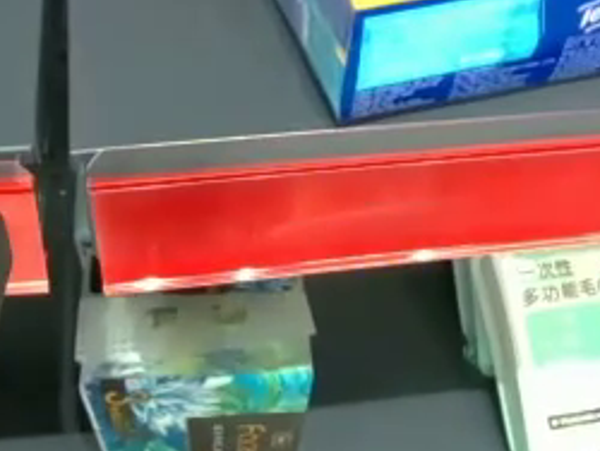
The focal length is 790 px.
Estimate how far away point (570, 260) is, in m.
0.615
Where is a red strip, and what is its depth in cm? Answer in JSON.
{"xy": [354, 212], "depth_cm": 25.4}
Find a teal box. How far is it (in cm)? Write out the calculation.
Position in the image: (193, 356)
Edge pixels: (82, 397), (310, 382)
Apparent size = √((310 − 82)² + (397 − 382)²) = 228 px
Actual size ≈ 13.1 cm
Depth = focal length × actual size ÷ apparent size = 790 × 13.1 ÷ 228 = 45.4 cm
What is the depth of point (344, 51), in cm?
22.5
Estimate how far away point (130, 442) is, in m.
0.521
